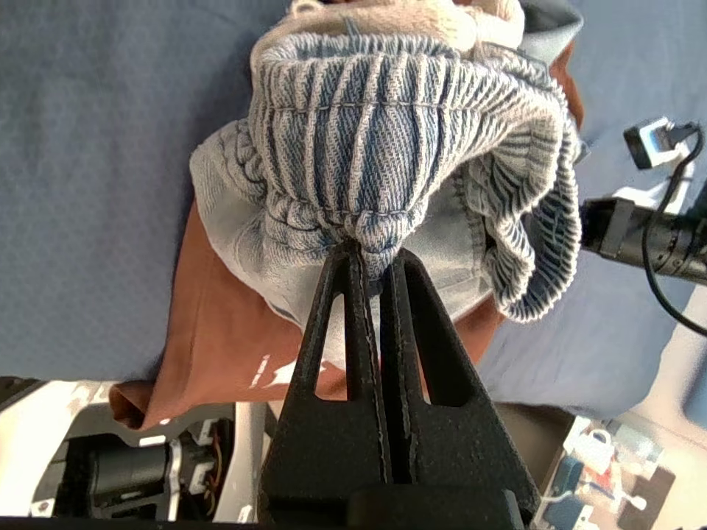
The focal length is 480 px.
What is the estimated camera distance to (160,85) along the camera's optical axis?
284 mm

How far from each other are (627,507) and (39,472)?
1560 mm

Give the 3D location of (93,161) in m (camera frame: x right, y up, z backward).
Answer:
(-0.154, 0.061, -0.274)

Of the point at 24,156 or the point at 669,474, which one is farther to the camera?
the point at 669,474

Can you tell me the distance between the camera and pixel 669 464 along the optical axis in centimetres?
142.3

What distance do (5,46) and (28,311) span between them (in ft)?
0.496

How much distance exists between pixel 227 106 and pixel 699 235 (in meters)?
0.398

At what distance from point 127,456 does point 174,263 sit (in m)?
0.615

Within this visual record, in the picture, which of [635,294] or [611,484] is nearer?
[635,294]

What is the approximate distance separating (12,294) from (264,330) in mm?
167

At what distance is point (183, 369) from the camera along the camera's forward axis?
1.152 feet

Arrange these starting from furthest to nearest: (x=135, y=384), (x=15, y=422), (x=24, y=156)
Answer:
(x=15, y=422) → (x=135, y=384) → (x=24, y=156)

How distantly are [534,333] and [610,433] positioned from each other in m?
0.880

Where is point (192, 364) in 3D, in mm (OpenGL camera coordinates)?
(-121, -74, -350)

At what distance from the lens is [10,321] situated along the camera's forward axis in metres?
0.281

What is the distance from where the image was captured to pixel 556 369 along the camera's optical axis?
856 mm

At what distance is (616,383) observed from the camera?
1100mm

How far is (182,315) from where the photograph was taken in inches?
13.34

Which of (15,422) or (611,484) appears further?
(611,484)

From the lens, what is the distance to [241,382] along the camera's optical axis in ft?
1.238

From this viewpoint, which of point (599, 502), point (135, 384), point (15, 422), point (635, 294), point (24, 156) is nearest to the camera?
point (24, 156)

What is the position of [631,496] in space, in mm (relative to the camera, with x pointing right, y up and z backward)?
(826, -691, -1462)

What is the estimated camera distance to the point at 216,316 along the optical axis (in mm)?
347
